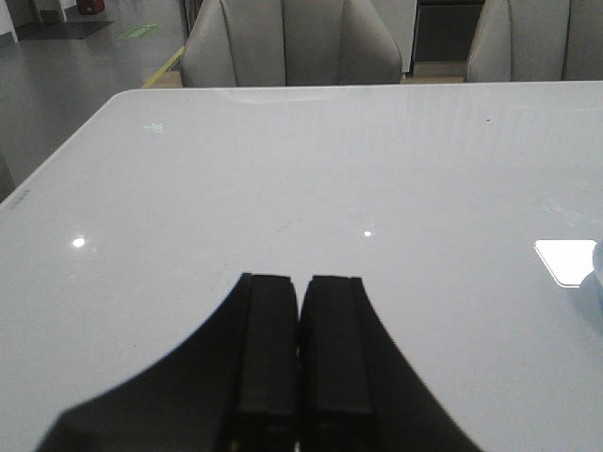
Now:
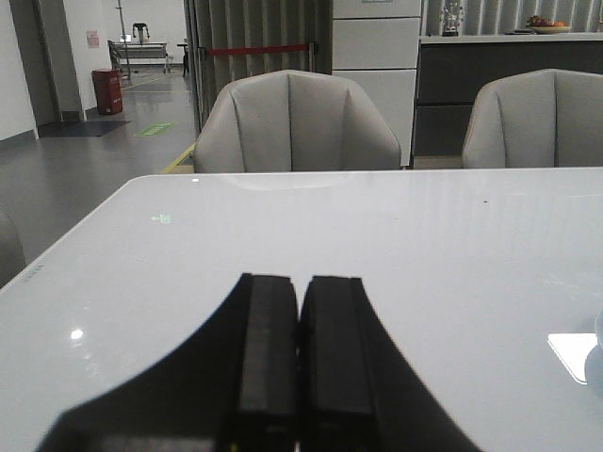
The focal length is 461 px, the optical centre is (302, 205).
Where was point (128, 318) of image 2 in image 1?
[121, 246]
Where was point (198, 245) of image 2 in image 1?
[189, 168]
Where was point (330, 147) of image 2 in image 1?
[326, 56]
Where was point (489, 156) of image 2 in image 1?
[494, 67]
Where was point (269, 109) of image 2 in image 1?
[261, 13]
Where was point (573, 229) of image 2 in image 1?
[575, 149]
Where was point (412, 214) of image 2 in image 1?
[410, 133]
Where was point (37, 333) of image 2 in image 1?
[30, 262]
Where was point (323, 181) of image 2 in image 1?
[319, 96]
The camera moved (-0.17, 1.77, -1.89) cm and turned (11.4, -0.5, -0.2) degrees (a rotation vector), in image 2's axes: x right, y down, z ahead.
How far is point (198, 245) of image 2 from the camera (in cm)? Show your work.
Match in image 1: (189, 168)
Lens distortion: small
Corrected for the turn = (189, 168) rotated by (-11.4, 0.5, 0.2) degrees = (193, 260)
Parallax in y = 260 - 245 = 15 px
Pixels from centre = 260 - 205 = 55 px
Depth = (focal length * move down - pixels from centre * move ahead) / parallax = (461 * 1.77 - 55 * (-1.89)) / 15 = (815.97 - (-103.95)) / 15 = 919.92 / 15 = 61.3 cm
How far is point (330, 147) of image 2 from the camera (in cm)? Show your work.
Match in image 1: (326, 56)
Lens distortion: small
Corrected for the turn = (326, 56) rotated by (-11.4, 0.5, 0.2) degrees = (329, 152)
Parallax in y = 152 - 147 = 5 px, too small to triangulate
Estimated depth: about 115.6 cm
